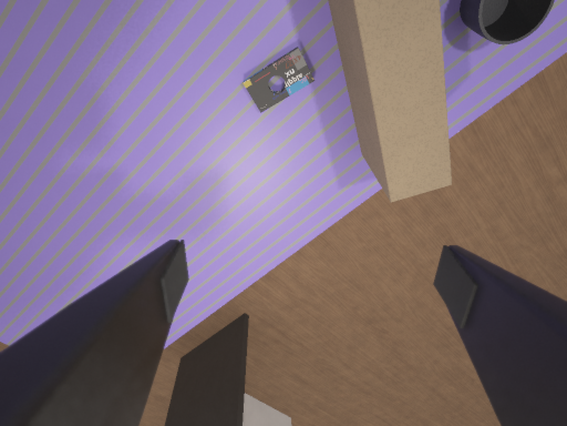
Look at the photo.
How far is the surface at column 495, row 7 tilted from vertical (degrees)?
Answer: 90 degrees.
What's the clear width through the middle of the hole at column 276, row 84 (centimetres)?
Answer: 2 centimeters.
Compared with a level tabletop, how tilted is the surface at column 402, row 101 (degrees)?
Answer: 0 degrees.
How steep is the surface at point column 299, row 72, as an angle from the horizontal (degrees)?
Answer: 0 degrees.
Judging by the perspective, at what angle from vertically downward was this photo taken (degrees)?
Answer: 32 degrees.
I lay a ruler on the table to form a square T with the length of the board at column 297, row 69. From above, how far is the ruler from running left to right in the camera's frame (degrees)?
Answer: 64 degrees.
